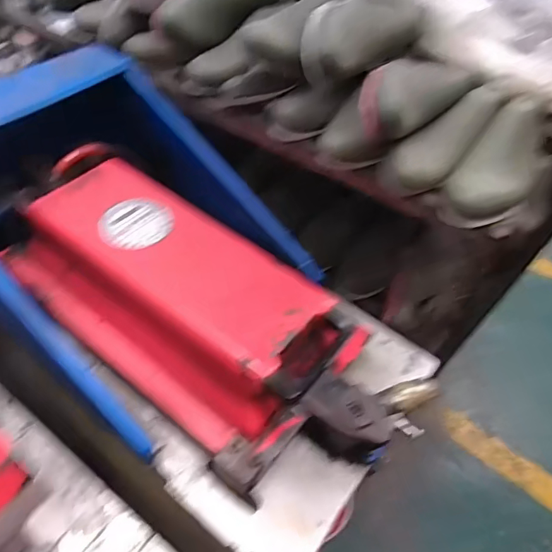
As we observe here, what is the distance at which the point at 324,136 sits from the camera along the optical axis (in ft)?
2.351

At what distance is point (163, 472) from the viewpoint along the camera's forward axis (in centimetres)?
57.5

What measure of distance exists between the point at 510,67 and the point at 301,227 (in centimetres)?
40.9

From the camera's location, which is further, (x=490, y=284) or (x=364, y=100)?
(x=490, y=284)

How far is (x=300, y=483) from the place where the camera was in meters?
0.598

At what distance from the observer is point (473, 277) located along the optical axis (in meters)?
1.155

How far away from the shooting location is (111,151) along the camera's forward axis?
74.5 cm

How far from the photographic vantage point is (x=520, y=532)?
1.471 metres

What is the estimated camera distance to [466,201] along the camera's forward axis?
64.2cm

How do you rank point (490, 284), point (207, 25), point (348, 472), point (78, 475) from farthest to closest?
1. point (490, 284)
2. point (207, 25)
3. point (348, 472)
4. point (78, 475)

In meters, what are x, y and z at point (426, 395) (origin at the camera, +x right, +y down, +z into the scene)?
(0.183, 0.149, 0.619)

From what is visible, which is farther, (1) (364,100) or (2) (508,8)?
(2) (508,8)

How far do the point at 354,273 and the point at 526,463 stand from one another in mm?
1167

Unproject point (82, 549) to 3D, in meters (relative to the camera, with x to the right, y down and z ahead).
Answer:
(-0.213, 0.302, 0.502)

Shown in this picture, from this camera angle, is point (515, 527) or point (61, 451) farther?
point (515, 527)

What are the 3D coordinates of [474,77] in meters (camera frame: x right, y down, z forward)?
(0.279, -0.284, 0.739)

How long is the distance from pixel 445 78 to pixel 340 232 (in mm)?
308

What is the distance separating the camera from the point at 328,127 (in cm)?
71.6

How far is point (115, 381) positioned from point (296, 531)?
0.943ft

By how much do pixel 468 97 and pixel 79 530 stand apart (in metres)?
0.755

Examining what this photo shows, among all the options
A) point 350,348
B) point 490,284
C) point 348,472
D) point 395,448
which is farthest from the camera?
point 395,448

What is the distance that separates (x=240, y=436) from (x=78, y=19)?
771mm

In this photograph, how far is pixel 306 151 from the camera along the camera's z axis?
71.5 cm
